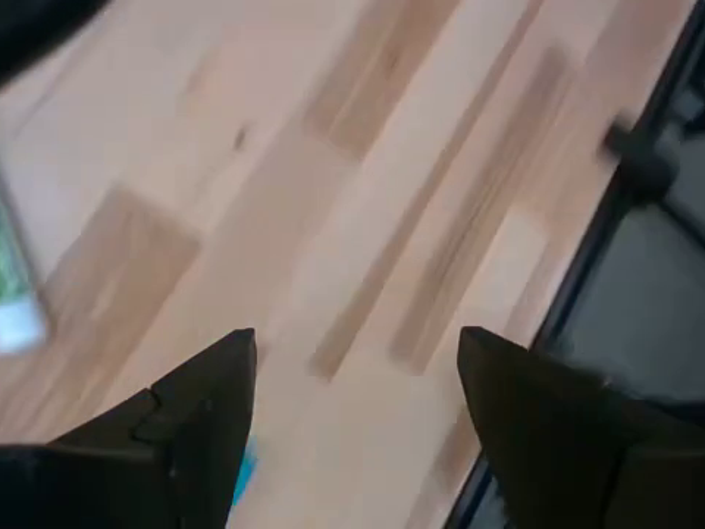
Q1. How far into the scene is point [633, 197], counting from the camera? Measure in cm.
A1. About 31.2 centimeters

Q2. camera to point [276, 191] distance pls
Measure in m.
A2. About 0.228 meters

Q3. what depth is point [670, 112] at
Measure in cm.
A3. About 33.0 centimeters

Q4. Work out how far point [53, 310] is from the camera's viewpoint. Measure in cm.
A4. About 19.0 centimeters

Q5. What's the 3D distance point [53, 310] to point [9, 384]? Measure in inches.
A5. About 1.3 inches

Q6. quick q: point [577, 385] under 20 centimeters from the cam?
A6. Yes

